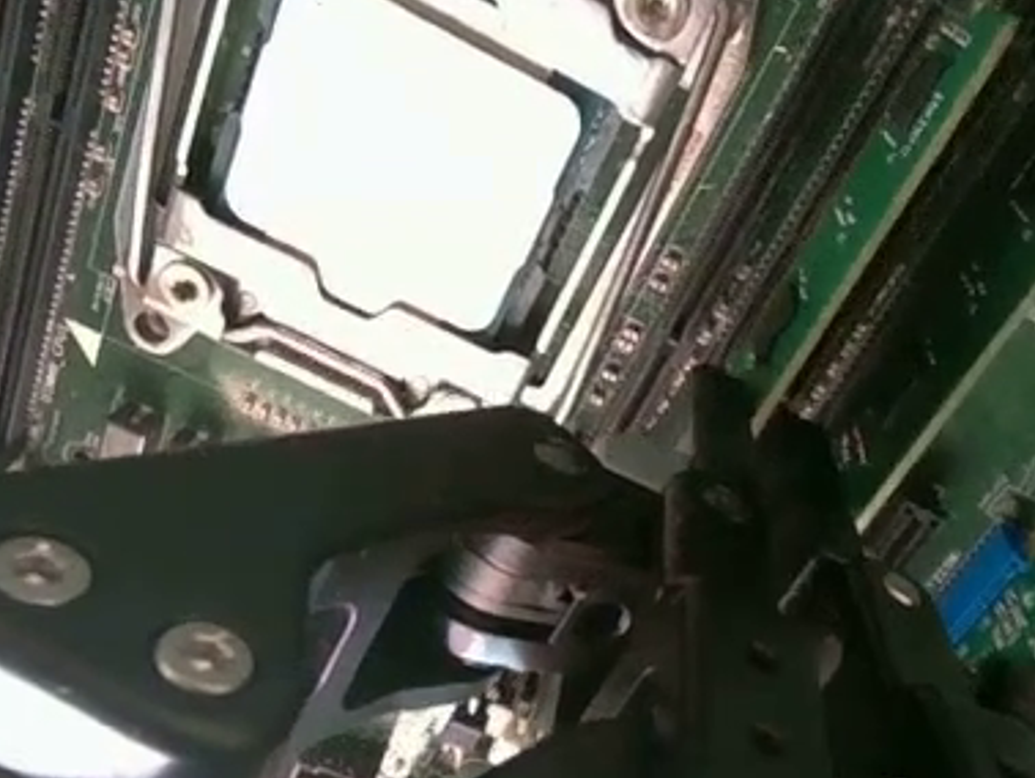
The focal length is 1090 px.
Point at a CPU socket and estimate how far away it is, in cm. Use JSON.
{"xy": [439, 97], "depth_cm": 14.8}
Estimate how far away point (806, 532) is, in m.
0.134
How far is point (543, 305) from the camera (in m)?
0.165
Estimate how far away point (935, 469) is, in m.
0.181
